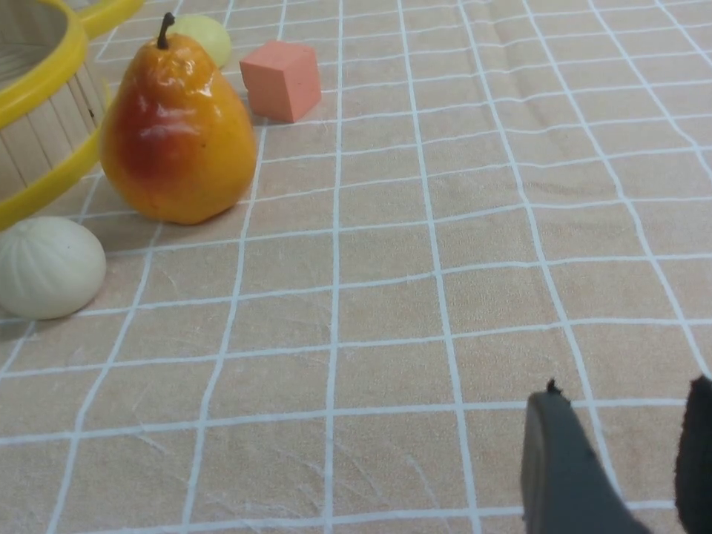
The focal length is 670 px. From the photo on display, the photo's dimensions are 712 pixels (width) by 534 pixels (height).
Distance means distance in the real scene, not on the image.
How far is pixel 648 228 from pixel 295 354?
6.96 inches

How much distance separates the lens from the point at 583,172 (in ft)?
1.188

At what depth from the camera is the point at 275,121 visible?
0.446 metres

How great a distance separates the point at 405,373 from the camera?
27.2 centimetres

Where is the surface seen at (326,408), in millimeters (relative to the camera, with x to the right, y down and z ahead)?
(-12, 56, 268)

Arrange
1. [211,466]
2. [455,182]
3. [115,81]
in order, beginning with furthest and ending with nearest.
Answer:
1. [115,81]
2. [455,182]
3. [211,466]

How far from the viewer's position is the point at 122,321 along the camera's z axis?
1.042 ft

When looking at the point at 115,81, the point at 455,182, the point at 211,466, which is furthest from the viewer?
the point at 115,81

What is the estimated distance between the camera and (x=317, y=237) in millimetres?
346

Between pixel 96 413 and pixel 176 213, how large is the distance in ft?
0.392

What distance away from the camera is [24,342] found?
1.032 feet

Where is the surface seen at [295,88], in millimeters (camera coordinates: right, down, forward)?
(-39, -114, 434)

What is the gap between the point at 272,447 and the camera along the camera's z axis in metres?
0.258

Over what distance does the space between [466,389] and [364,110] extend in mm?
235

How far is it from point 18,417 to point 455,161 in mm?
254

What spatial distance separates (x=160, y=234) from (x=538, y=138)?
0.221 m

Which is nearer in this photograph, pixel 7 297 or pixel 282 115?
pixel 7 297

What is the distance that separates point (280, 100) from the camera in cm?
43.6

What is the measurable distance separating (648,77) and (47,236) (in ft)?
1.187

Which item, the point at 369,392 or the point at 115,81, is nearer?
the point at 369,392

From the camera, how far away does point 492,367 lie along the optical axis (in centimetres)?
27.0

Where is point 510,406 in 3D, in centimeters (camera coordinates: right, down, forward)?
(5.9, 5.4, 25.7)

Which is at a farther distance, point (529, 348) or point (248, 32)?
point (248, 32)
